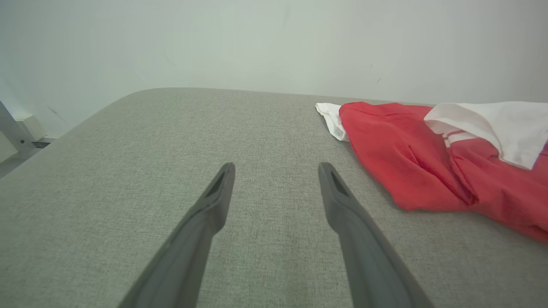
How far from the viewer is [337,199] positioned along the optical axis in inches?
3.23

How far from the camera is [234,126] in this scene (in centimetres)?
28.9

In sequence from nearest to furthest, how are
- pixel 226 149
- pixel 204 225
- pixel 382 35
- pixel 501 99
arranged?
pixel 204 225 → pixel 226 149 → pixel 382 35 → pixel 501 99

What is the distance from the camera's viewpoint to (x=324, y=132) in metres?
0.28

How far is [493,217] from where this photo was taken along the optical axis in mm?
180

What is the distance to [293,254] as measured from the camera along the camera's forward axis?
0.16m

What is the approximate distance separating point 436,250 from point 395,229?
3.5 cm

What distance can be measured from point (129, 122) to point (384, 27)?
598 millimetres

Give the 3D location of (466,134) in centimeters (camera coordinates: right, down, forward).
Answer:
(20.5, -3.1, 21.0)

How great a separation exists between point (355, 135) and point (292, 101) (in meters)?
0.17

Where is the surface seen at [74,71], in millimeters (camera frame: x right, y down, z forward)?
(-588, -271, 571)

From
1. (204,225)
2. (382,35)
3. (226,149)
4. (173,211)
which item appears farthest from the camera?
(382,35)

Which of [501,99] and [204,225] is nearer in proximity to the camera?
[204,225]

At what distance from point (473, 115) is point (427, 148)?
0.180ft

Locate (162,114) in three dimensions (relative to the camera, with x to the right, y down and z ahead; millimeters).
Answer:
(-174, -77, 319)

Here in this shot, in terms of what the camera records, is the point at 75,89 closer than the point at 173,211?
No

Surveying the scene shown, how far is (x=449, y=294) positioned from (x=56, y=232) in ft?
1.05

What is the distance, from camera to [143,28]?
0.51m

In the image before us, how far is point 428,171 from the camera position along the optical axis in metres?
0.20

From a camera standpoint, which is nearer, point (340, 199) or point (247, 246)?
point (340, 199)

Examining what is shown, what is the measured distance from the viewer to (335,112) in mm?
314

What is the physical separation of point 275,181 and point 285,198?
2.3 centimetres

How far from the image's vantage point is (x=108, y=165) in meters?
0.23
